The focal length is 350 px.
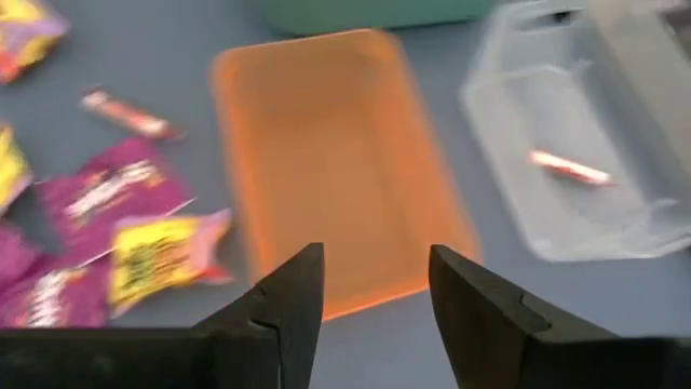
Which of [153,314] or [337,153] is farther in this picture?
[337,153]

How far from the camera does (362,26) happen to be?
0.31 metres

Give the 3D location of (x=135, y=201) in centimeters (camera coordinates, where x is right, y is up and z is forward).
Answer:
(-15.4, -0.4, 25.2)

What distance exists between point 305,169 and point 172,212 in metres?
0.10

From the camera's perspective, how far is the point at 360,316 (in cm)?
25.1

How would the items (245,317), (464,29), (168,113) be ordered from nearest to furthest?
(245,317)
(168,113)
(464,29)

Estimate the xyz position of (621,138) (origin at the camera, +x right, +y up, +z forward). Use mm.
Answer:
(257, 54, 326)

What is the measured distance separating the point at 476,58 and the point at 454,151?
0.11 meters

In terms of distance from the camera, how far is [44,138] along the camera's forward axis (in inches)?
10.37

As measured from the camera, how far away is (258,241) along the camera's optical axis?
0.660 ft

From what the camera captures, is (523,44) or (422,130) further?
(523,44)

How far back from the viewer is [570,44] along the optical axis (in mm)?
319

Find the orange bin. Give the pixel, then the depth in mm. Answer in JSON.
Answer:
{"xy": [323, 172], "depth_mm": 282}

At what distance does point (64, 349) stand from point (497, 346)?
68 mm

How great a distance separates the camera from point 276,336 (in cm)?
5.6

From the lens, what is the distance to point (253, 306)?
0.213ft

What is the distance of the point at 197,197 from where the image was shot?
0.26 metres

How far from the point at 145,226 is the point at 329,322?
0.479ft
